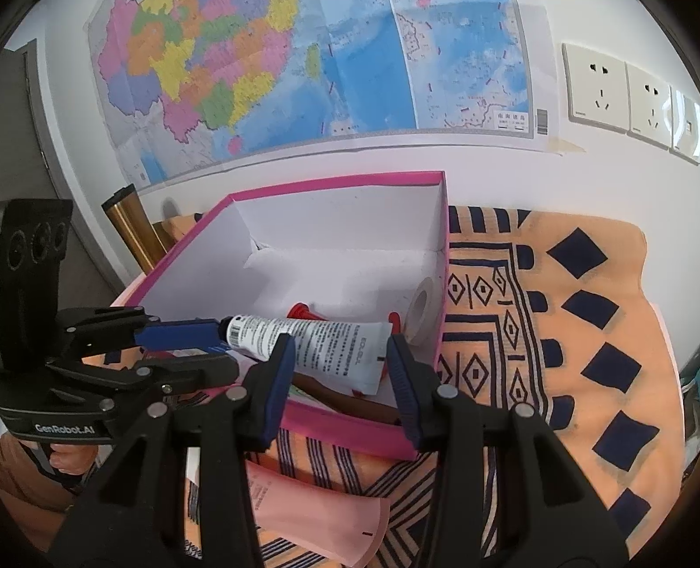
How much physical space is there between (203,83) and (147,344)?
394mm

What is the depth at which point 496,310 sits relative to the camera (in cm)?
24.8

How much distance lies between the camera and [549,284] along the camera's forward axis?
0.818 feet

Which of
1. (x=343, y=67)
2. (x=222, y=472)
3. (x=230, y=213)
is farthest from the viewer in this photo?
(x=230, y=213)

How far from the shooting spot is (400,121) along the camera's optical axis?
0.258 metres

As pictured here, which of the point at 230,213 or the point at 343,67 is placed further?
the point at 230,213

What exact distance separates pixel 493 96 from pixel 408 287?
0.228 metres

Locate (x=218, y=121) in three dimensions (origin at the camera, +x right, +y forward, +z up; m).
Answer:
(-0.204, 0.331, 0.253)

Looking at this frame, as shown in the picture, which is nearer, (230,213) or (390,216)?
(390,216)

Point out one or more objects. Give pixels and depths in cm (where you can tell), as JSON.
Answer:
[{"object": "orange patterned cloth", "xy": [570, 332]}, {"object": "brass cylinder", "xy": [134, 231], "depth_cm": 39.6}, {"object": "tube", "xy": [315, 345], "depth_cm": 13.1}, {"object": "map", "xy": [306, 77], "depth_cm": 25.0}]

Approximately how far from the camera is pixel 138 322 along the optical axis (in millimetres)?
134

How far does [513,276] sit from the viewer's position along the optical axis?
274 mm

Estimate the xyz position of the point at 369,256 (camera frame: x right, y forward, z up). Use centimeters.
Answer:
(2.4, 33.8, 3.4)

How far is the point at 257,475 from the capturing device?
0.154m

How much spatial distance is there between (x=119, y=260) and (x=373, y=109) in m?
1.505

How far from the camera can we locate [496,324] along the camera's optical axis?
0.235 m

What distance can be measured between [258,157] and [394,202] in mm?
222

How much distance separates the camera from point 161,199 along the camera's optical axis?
20.86 inches
